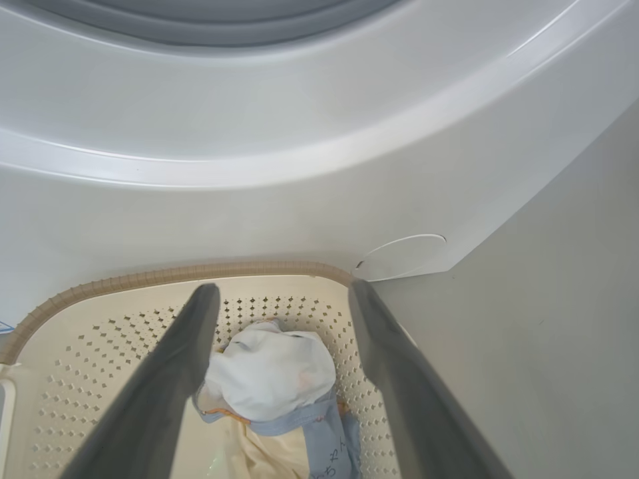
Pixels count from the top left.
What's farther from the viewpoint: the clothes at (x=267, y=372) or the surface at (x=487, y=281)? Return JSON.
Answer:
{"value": "surface at (x=487, y=281)"}
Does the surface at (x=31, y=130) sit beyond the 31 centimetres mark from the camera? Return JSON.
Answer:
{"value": false}
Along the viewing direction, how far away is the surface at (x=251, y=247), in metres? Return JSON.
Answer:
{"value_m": 0.283}
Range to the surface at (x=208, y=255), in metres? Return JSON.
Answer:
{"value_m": 0.275}
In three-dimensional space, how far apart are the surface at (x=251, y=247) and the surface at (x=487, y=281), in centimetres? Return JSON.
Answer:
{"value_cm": 38.2}
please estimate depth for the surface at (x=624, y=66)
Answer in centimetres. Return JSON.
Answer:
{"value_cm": 21.1}
